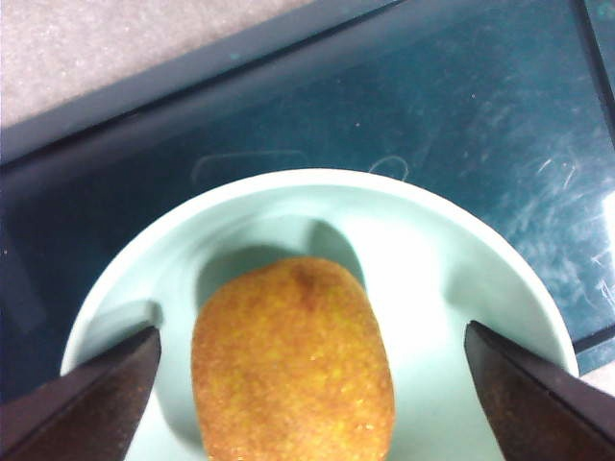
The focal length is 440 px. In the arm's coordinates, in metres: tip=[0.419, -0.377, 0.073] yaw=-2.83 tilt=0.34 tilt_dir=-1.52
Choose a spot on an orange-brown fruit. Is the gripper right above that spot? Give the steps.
Orange-brown fruit: pixel (293, 360)
Going straight down, the gripper lands at: (318, 335)
Offset right in the picture ≈ -0.007 m
Offset up in the picture ≈ -0.002 m
Picture right, in the arm's axes = (cos(yaw), sin(yaw)) = (cos(-2.83), sin(-2.83)) = (-0.952, -0.307)
Picture up, in the arm's axes = (-sin(yaw), cos(yaw)) = (0.307, -0.952)
Move = offset right · picture right + offset up · picture up = -0.007 · (-0.952, -0.307) + (-0.002) · (0.307, -0.952) = (0.006, 0.004) m
New position = tip + move = (0.419, -0.377) + (0.006, 0.004) = (0.425, -0.373) m
Distance to move = √(0.006² + 0.004²) = 0.007 m
Lined up (within 0.02 m)? 0.007 < 0.02, so yes
